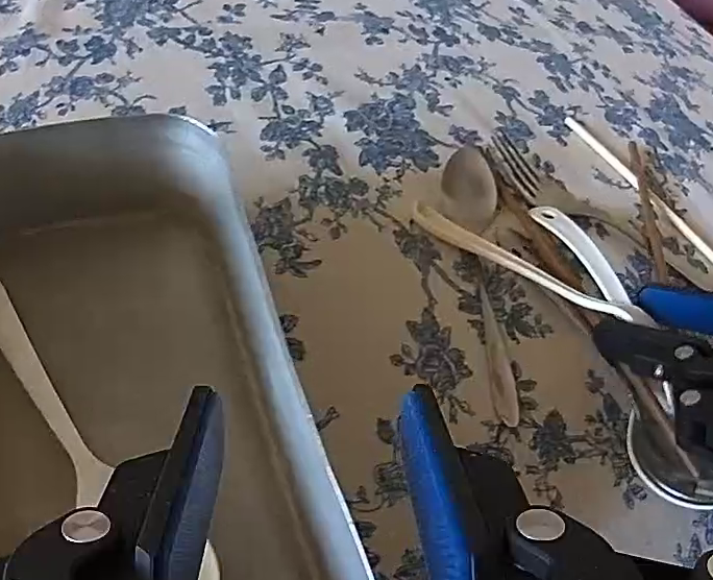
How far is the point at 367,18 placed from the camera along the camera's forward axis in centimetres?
41.4

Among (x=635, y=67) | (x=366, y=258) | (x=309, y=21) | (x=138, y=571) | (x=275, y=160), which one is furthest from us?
(x=635, y=67)

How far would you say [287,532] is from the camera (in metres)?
0.200

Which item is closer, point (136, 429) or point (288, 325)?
point (136, 429)

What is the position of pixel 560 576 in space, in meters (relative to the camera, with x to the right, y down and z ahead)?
(0.025, 0.035, 0.069)

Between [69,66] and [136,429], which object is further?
[69,66]

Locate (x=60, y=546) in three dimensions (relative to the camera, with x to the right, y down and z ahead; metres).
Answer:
(-0.040, 0.036, 0.077)

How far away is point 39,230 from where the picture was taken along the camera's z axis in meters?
0.249

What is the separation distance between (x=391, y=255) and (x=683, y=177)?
21.9 centimetres

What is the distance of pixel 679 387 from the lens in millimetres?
197

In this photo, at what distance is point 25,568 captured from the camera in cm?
7.1

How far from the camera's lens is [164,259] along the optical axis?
0.838 ft

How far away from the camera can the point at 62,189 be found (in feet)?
0.789

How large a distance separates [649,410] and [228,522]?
6.79 inches

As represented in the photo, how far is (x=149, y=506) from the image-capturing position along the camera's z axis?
91mm

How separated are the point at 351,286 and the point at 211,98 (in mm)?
142

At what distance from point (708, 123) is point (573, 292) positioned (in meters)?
0.264
